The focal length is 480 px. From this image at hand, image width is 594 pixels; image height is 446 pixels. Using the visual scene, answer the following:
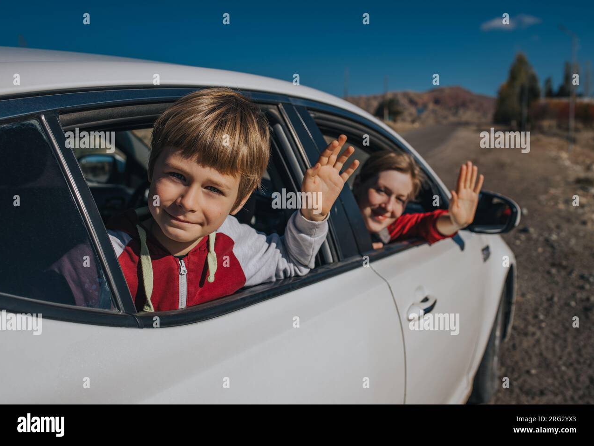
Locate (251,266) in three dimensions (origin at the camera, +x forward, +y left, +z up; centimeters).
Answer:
(178, 17, -16)

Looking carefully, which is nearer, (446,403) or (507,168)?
(446,403)

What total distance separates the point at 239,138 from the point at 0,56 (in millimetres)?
664

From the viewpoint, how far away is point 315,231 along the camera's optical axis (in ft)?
5.77

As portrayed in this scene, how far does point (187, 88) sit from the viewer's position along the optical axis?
151 centimetres

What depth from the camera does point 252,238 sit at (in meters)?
1.89

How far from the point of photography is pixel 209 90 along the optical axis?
154 cm

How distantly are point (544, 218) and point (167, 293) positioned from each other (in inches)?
355

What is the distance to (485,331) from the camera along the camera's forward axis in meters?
2.79

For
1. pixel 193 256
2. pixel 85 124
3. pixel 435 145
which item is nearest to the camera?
pixel 85 124

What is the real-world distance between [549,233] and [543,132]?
45449 mm

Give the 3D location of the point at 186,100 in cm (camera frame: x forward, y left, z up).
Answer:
(148, 34, 38)

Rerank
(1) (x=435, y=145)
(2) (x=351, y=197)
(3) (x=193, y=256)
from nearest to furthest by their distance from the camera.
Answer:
(3) (x=193, y=256) → (2) (x=351, y=197) → (1) (x=435, y=145)

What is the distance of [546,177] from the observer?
14.9 meters

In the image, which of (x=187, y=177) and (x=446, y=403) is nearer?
(x=187, y=177)

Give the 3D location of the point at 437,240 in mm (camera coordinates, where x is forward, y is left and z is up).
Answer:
(2381, -702, -87)

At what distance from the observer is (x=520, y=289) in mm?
5412

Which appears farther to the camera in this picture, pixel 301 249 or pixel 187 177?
pixel 301 249

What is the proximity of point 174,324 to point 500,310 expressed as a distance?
8.76 ft

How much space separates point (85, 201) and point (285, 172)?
916 mm

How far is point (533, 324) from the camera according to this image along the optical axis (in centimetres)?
451

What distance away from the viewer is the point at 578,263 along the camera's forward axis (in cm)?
622

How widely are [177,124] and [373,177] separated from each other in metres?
1.44
